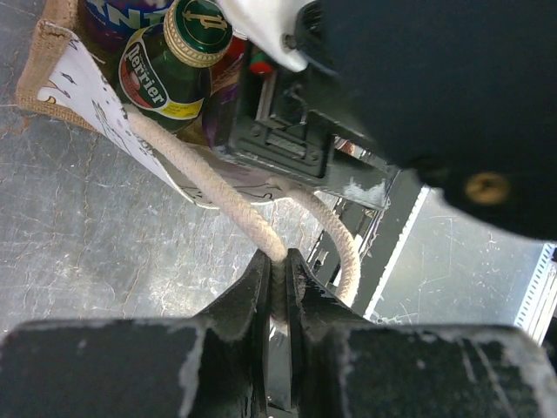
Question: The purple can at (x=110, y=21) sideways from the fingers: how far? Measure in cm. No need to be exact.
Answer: Left by 11 cm.

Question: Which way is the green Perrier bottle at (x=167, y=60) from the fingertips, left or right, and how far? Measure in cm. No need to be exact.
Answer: Left by 6 cm.

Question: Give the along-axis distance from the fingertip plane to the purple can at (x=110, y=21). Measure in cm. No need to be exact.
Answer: 16 cm.

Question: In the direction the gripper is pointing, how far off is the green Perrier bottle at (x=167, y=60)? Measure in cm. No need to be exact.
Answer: 9 cm.

